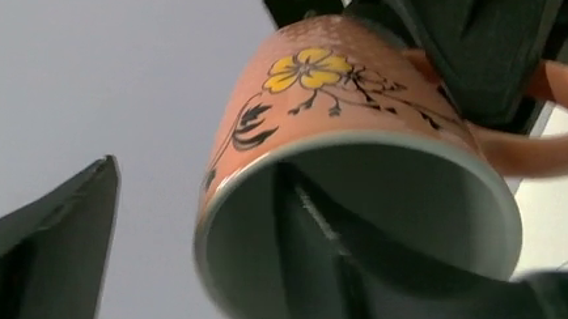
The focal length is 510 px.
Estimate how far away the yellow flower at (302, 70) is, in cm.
12.4
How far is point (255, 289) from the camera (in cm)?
14.0
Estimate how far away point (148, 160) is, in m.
0.654
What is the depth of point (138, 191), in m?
0.649
